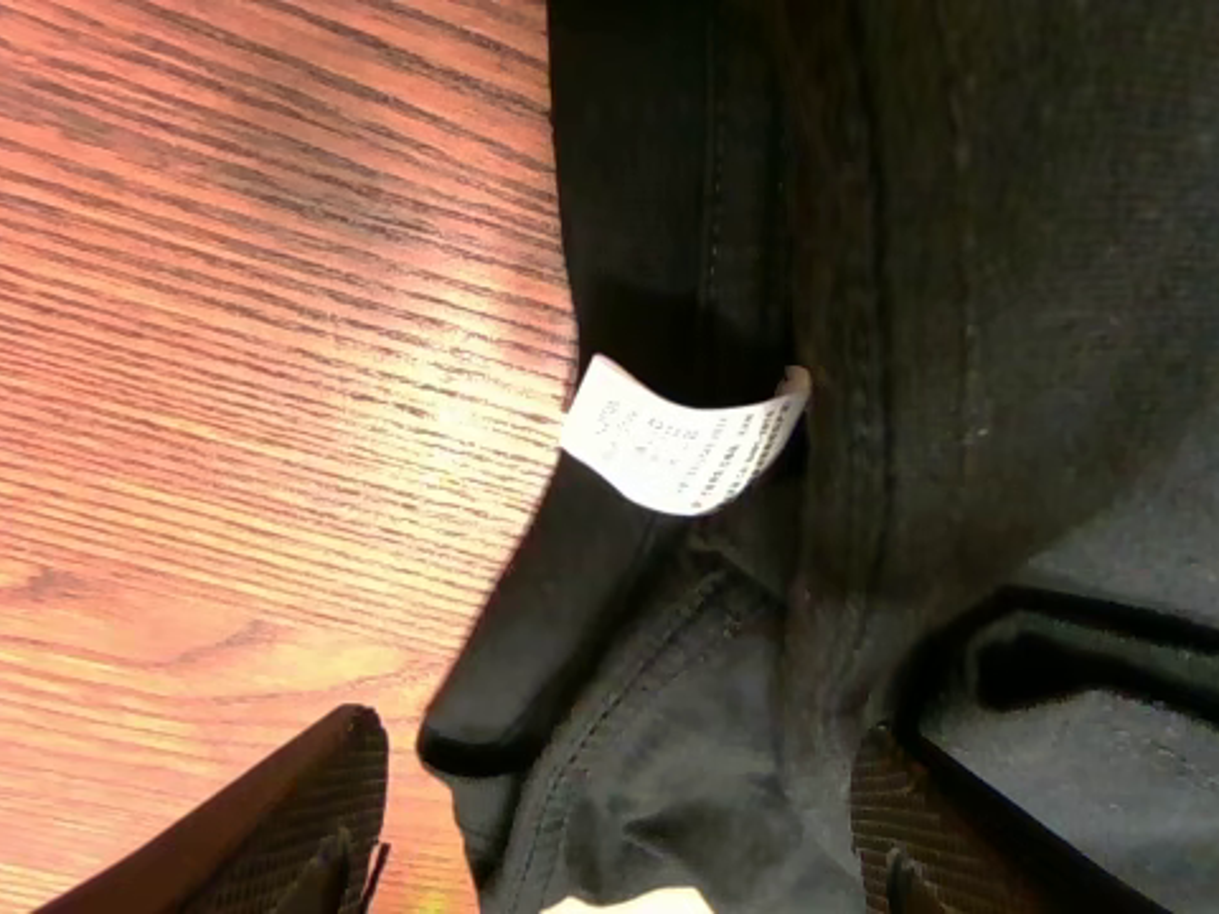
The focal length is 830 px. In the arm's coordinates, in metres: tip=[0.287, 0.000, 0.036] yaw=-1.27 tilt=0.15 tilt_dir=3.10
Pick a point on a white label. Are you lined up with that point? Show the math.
White label: pixel (681, 455)
Going straight down, the gripper lands at: (635, 515)
Offset right in the picture ≈ 0.007 m
Offset up in the picture ≈ 0.018 m
Picture right, in the arm's axes = (cos(yaw), sin(yaw)) = (cos(-1.27), sin(-1.27)) = (0.296, -0.955)
Picture up, in the arm's axes = (-sin(yaw), cos(yaw)) = (0.955, 0.296)
Move = offset right × picture right + offset up × picture up = 0.007 × (0.296, -0.955) + 0.018 × (0.955, 0.296) = (0.019, -0.001) m
New position = tip + move = (0.287, 0.000) + (0.019, -0.001) = (0.306, -0.001) m
Distance to move = √(0.019² + (-0.001)²) = 0.019 m
Lined up (within 0.02 m)? 0.019 < 0.02, so yes
